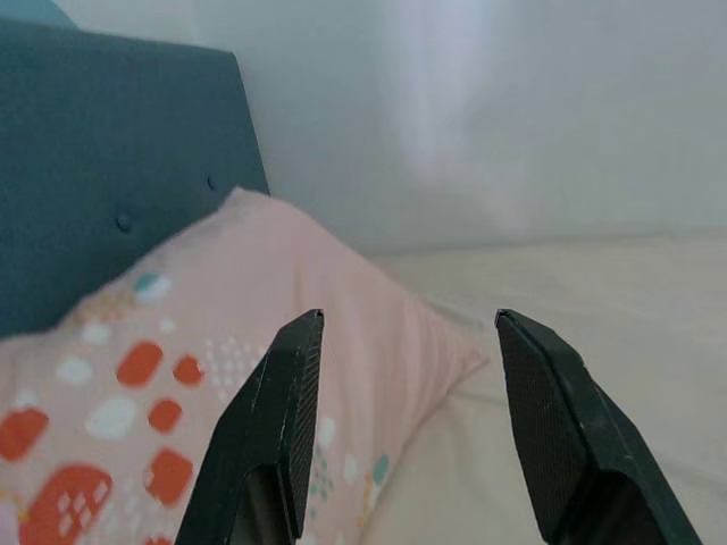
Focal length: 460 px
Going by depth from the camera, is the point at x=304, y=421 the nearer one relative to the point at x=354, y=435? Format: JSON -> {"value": true}
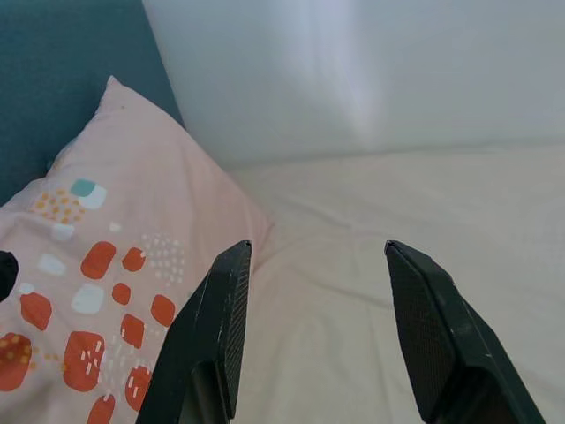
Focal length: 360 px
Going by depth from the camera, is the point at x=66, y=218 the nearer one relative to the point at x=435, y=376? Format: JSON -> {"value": false}
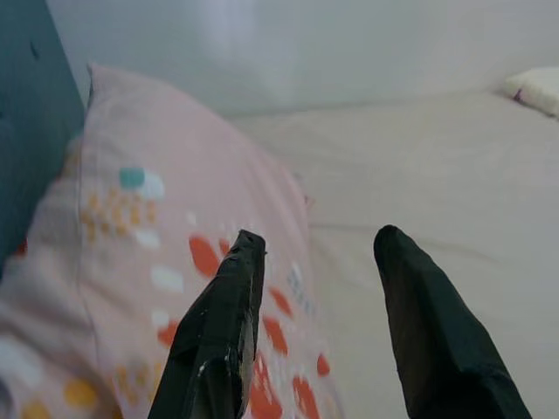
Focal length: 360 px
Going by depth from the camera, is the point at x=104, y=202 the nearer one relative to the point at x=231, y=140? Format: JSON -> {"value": true}
